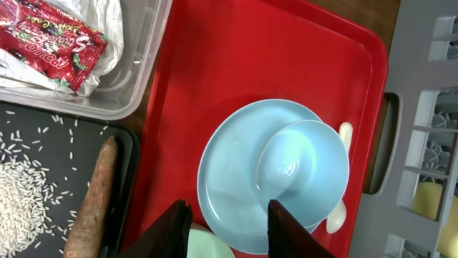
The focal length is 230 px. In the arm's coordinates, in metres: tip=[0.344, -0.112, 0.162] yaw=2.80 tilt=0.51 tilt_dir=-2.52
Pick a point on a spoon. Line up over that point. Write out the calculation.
Spoon: at (338, 216)
Where the gripper would land: (182, 153)
Gap right in the image ≈ 0.212 m
Gap up in the image ≈ -0.094 m
Image right, in the arm's axes = (cos(yaw), sin(yaw)) = (cos(2.80), sin(2.80)) = (-0.942, 0.335)
Image up, in the arm's axes = (-sin(yaw), cos(yaw)) = (-0.335, -0.942)
Move = gap right * image right + gap up * image up = 0.212 * (-0.942, 0.335) + (-0.094) * (-0.335, -0.942) = (-0.168, 0.160) m
Target = tip + move = (0.344, -0.112) + (-0.168, 0.160) = (0.176, 0.048) m
Length of the move = sqrt((-0.168)^2 + 0.160^2) = 0.232 m
Already lined up (within 0.02 m)? 0.232 >= 0.02, so no
